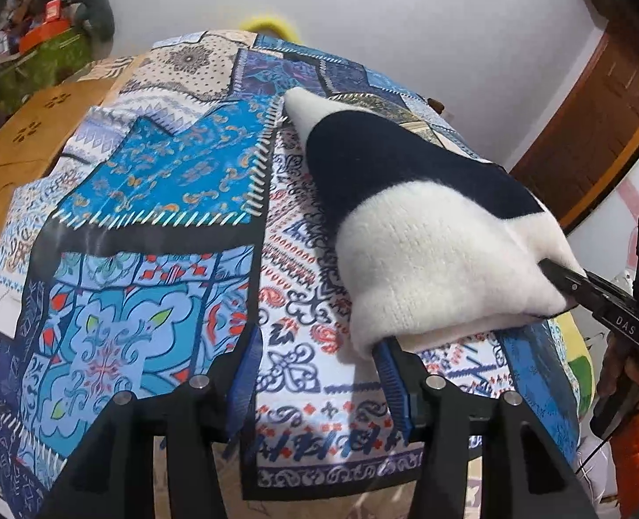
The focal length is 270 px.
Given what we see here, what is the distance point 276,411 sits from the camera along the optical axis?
0.103m

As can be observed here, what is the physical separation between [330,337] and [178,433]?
9.2cm

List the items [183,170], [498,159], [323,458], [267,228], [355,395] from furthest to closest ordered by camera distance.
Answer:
1. [498,159]
2. [183,170]
3. [267,228]
4. [355,395]
5. [323,458]

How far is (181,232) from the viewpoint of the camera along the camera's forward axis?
192 mm

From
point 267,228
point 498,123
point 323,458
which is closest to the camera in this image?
point 323,458

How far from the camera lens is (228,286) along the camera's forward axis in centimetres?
15.8

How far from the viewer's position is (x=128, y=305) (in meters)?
0.149

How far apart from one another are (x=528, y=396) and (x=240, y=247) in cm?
23.9

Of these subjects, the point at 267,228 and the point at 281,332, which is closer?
the point at 281,332

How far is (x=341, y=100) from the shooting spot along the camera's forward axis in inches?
15.67

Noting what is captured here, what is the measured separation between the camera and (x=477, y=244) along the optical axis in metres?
0.107

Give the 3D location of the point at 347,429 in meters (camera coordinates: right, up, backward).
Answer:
(0.012, -0.073, -0.101)

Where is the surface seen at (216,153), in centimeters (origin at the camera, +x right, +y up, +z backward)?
(-10.3, 10.8, -24.6)

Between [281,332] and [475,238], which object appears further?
[281,332]

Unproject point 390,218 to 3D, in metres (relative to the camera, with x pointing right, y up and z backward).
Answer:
(0.030, 0.017, -0.112)

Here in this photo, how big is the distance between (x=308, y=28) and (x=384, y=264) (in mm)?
1488

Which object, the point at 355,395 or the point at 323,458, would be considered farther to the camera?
the point at 355,395

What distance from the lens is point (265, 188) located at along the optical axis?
0.756ft

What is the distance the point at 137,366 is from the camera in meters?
0.115

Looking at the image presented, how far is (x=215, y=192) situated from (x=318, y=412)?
0.620 ft

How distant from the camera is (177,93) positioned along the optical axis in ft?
1.205

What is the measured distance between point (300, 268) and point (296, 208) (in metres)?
0.062

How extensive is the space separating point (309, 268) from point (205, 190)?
0.410 feet
